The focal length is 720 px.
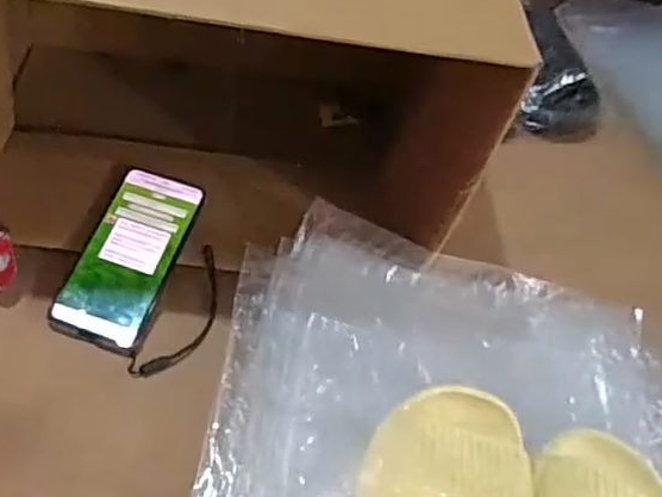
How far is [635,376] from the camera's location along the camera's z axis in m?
0.629

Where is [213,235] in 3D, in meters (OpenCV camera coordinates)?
(-0.105, -0.011, 0.628)

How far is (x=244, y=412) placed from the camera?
20.68 inches

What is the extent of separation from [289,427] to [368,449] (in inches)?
2.28

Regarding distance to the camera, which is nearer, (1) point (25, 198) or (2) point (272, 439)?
(2) point (272, 439)

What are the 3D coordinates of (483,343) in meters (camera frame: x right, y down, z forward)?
(0.123, 0.079, 0.627)

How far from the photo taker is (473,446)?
1.689 feet

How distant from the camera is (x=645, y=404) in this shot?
24.06 inches

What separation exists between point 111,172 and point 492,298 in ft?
1.151

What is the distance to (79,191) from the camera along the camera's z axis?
0.610 m

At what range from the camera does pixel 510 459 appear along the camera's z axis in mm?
517

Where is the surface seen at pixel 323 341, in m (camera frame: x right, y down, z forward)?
(-0.009, 0.073, 0.574)

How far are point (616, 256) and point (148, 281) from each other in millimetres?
470

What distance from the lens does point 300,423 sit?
20.94 inches

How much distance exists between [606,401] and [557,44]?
17.93 inches

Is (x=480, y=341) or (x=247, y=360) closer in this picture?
(x=247, y=360)

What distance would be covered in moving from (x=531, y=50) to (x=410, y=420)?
263 millimetres

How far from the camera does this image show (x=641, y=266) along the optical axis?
0.760 m

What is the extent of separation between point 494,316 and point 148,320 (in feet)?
0.955

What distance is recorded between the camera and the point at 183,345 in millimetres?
560
